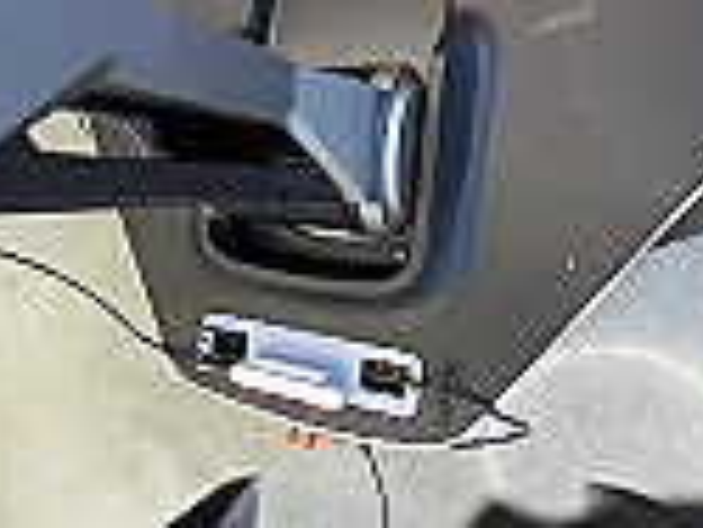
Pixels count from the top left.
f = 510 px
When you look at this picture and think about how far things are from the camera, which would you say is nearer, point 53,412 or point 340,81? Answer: point 340,81
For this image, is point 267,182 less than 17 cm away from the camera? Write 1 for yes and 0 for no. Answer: 0
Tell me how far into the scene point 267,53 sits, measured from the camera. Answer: approx. 24.5 cm
